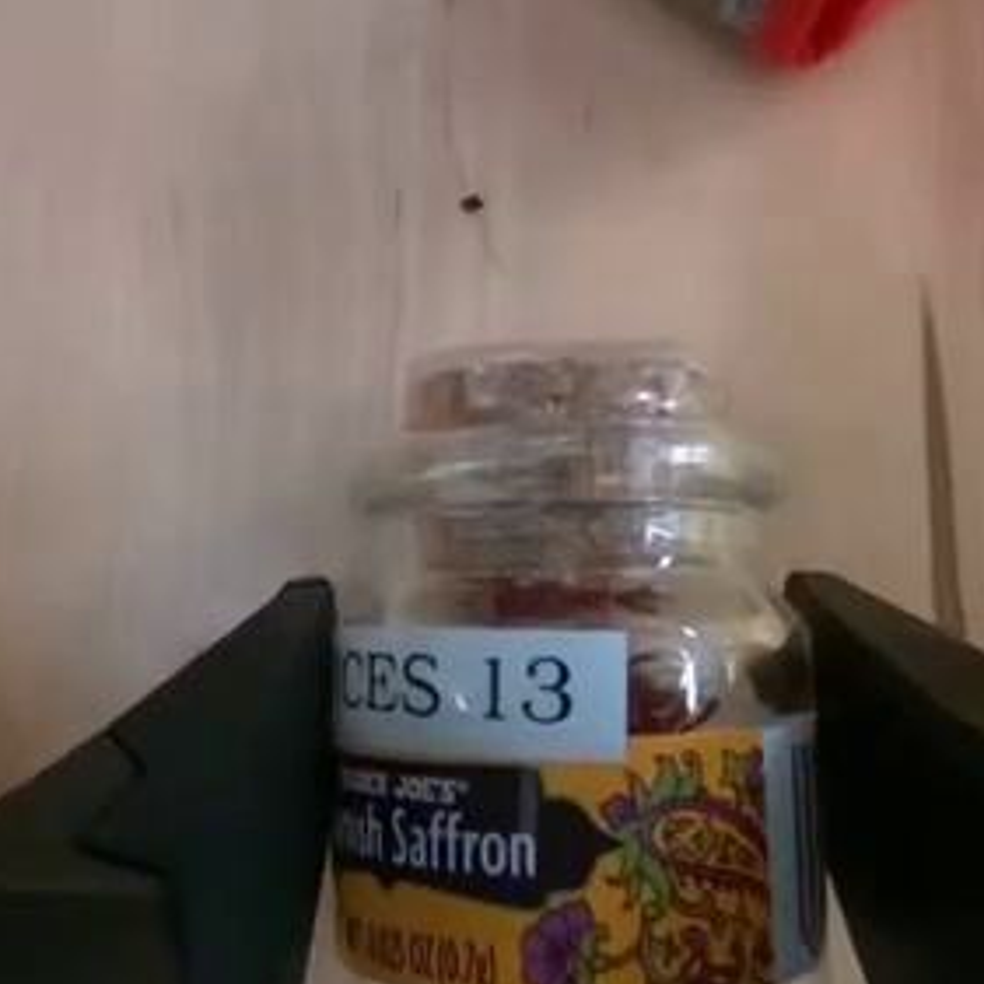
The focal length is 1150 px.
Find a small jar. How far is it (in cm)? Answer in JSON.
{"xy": [579, 870], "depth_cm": 7.6}
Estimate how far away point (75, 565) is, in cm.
10.1
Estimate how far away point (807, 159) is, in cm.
10.4
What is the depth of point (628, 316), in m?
0.103
